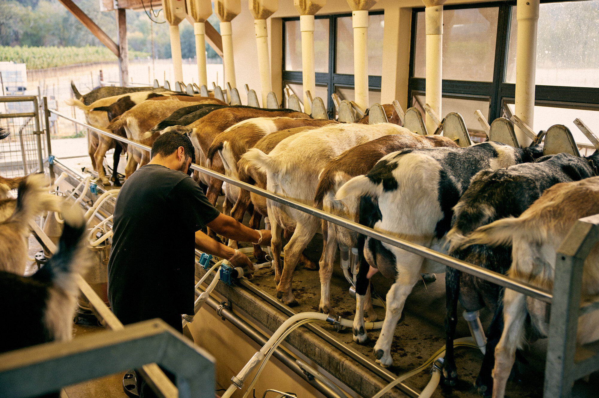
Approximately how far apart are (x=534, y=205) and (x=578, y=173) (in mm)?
676

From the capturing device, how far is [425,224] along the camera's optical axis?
7.09 ft

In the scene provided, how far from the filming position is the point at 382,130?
3133 millimetres

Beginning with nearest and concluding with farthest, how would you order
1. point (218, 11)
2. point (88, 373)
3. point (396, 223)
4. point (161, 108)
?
point (88, 373)
point (396, 223)
point (161, 108)
point (218, 11)

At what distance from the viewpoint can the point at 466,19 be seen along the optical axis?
219 inches

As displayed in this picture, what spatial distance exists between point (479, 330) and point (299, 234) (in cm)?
113

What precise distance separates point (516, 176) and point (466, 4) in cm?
420

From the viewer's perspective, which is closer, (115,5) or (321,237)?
(321,237)

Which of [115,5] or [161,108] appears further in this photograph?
[115,5]

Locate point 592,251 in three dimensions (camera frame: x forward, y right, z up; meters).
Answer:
(1.51, 0.96, -0.17)

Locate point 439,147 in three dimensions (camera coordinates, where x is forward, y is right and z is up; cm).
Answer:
(262, 79, 29)

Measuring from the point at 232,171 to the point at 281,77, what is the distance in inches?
220

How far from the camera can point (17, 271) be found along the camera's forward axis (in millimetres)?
1334

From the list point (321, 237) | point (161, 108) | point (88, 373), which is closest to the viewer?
point (88, 373)

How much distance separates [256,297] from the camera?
294cm

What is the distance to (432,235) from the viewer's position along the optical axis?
2.21m

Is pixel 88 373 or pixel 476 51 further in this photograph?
pixel 476 51

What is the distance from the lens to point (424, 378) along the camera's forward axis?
2143mm

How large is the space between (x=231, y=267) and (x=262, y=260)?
1.93 ft

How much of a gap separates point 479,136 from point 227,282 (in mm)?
4047

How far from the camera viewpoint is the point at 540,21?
16.2ft

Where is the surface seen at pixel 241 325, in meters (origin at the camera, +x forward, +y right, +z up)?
(2.97, -0.37, -0.81)

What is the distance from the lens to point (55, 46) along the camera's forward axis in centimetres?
1631
